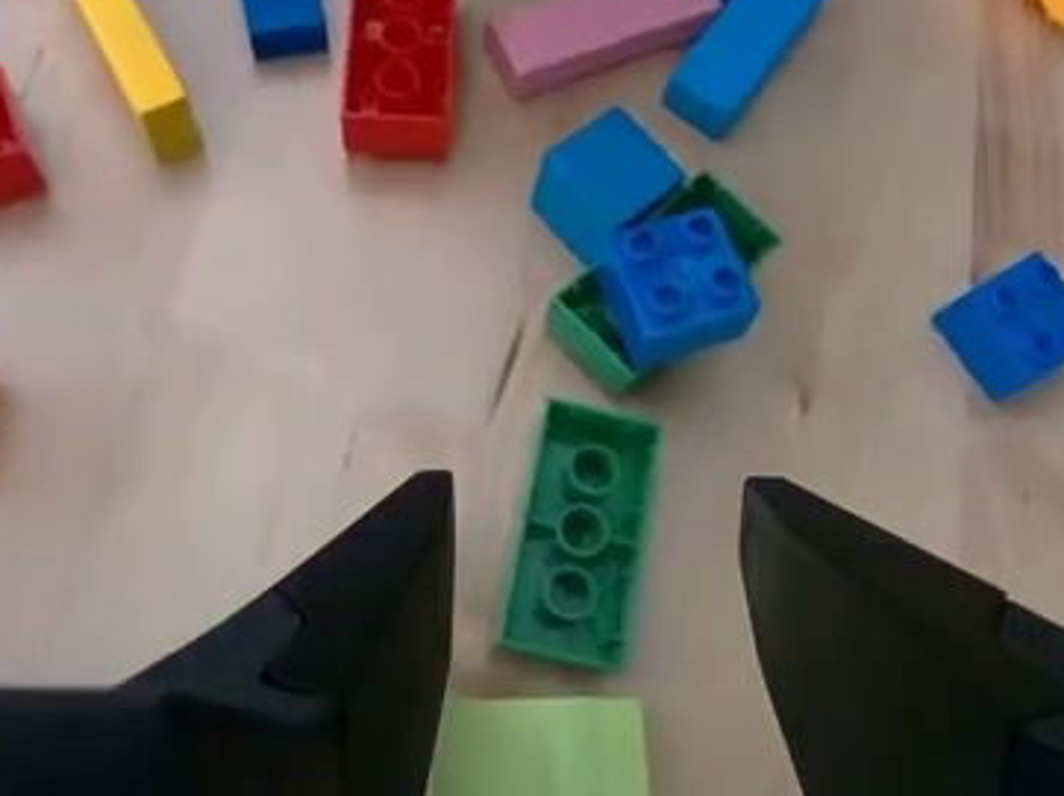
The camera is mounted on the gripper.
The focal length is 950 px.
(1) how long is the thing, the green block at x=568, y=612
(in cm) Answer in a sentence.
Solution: The actual length of the green block at x=568, y=612 is close to 6.4 centimeters.
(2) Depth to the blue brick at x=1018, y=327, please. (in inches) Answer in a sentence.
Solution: The camera is separated from the blue brick at x=1018, y=327 by 10.8 inches.
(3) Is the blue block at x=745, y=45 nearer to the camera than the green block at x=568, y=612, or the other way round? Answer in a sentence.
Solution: Of the two, the green block at x=568, y=612 and the blue block at x=745, y=45, the one nearest the camera is the green block.
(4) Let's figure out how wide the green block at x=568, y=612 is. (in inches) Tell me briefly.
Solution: The width of the green block at x=568, y=612 is 1.2 inches.
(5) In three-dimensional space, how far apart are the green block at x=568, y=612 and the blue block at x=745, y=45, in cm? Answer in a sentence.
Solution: A string stretched from the green block at x=568, y=612 to the blue block at x=745, y=45 would measure 18.9 centimeters.
